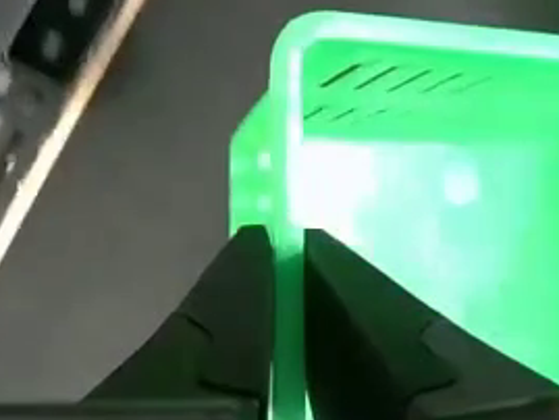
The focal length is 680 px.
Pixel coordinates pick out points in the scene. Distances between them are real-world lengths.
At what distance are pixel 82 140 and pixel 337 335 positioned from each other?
19.2 cm

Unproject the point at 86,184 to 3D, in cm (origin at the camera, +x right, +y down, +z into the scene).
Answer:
(-7.2, -1.0, 25.0)

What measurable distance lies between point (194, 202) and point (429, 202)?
0.317ft

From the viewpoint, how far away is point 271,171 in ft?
0.340

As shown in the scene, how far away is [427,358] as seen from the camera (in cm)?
6.9

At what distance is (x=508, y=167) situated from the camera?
18.4 cm

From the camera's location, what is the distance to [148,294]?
244 millimetres

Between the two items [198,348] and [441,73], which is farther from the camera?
[441,73]

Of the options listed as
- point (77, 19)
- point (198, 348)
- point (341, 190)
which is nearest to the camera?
point (198, 348)

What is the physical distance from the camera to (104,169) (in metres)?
0.250

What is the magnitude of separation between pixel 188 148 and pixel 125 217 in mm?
34

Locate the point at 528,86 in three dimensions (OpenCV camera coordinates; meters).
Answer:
(0.049, -0.025, 0.136)

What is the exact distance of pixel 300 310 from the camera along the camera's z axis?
99 millimetres

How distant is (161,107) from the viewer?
9.80 inches

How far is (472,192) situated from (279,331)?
10.0 cm

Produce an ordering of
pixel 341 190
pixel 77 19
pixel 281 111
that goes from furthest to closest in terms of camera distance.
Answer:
1. pixel 77 19
2. pixel 341 190
3. pixel 281 111

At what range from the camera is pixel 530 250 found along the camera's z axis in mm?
186

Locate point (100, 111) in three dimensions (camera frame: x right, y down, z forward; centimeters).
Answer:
(-6.8, -3.7, 25.2)

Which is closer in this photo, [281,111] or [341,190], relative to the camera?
[281,111]

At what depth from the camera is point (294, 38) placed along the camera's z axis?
0.336ft

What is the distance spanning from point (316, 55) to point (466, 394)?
0.063 metres
